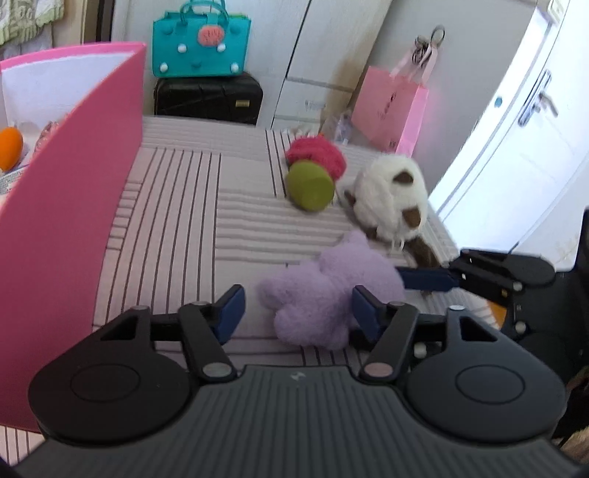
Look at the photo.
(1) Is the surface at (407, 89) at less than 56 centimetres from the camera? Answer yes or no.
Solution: no
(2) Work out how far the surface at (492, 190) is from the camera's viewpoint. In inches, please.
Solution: about 31.9 inches
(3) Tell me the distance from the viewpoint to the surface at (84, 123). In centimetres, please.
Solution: about 10.3 centimetres
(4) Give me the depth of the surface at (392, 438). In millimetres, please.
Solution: about 35 millimetres
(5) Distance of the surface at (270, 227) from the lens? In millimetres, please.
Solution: about 230 millimetres
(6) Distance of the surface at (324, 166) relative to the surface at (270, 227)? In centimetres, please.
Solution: about 8.5 centimetres
